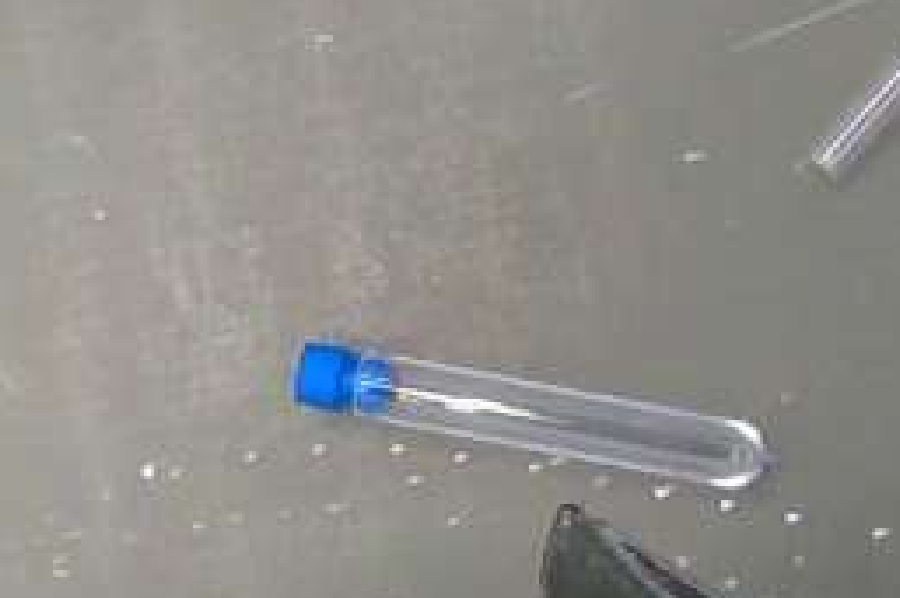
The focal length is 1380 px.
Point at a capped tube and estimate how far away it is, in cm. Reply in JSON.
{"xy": [530, 417], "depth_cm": 26.7}
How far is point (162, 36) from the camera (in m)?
0.289
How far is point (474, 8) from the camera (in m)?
0.272
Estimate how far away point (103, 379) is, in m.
0.289
